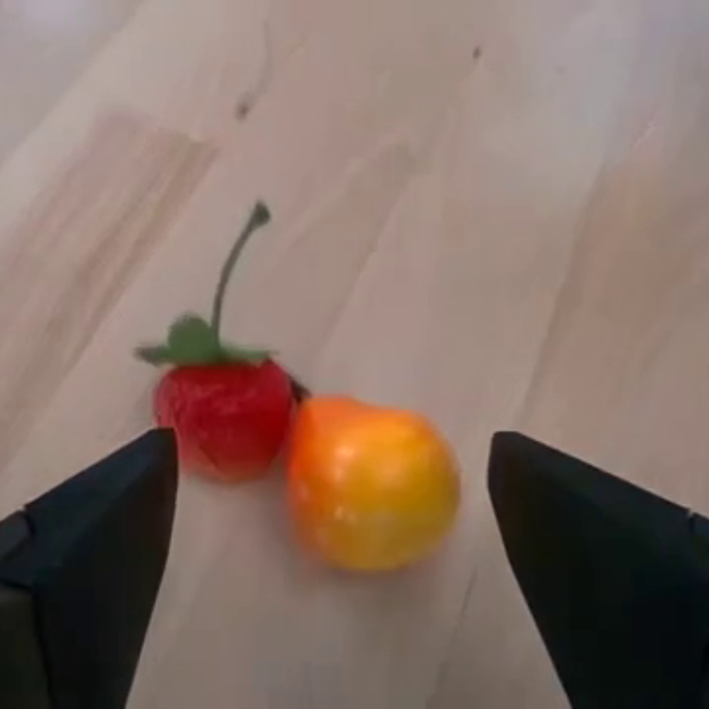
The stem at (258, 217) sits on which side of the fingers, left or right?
Left.

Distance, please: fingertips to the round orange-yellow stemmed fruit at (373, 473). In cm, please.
0.6 centimetres.

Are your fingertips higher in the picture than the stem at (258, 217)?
No.

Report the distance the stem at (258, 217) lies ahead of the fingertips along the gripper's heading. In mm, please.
68 millimetres.

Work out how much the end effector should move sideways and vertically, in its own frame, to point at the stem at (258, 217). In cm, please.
Left 1.6 centimetres, up 3.1 centimetres.

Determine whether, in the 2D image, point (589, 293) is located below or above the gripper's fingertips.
Above.

